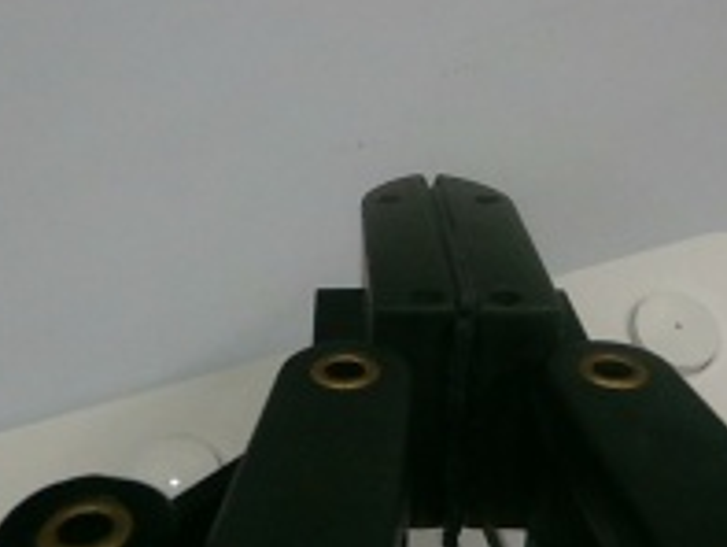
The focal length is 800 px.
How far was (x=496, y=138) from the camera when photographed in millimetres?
199

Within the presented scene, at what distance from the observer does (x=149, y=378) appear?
0.529 ft

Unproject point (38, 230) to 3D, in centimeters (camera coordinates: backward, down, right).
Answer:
(-18.1, -1.0, -7.3)

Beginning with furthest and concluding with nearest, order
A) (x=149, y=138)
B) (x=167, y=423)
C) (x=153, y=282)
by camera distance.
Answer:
1. (x=149, y=138)
2. (x=153, y=282)
3. (x=167, y=423)

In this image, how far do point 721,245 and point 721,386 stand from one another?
0.094 feet

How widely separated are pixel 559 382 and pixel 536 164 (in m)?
0.127

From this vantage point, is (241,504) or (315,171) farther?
(315,171)

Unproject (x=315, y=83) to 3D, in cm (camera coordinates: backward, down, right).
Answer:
(-20.8, -4.9, -1.2)

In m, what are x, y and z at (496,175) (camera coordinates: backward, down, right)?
(-0.192, -0.023, 0.032)

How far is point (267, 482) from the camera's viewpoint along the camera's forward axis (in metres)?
0.062

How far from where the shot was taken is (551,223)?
185mm

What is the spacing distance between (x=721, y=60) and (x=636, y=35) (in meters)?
0.024

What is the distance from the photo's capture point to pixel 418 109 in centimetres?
20.4

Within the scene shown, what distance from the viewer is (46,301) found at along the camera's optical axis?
17.1cm

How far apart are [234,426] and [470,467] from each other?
50 millimetres

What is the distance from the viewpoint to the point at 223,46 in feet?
0.705

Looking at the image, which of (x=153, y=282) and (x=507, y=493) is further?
(x=153, y=282)

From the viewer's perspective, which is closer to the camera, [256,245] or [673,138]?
[256,245]

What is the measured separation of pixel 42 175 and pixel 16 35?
52 mm

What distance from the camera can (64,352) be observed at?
0.539 ft

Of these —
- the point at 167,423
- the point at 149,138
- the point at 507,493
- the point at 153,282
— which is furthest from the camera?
the point at 149,138

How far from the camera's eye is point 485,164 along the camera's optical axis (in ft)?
0.637

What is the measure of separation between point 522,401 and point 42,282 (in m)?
0.126
